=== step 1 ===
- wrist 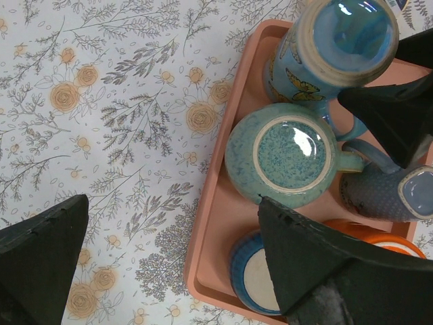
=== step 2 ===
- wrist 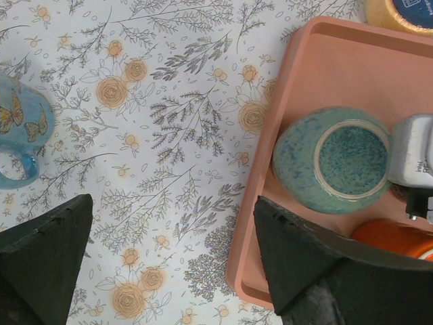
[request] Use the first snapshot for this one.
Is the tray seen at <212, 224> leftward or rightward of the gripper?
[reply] right
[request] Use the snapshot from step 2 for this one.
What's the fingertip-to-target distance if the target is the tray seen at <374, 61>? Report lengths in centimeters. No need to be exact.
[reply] 34
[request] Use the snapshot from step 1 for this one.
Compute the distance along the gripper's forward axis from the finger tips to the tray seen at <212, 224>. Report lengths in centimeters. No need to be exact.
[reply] 9
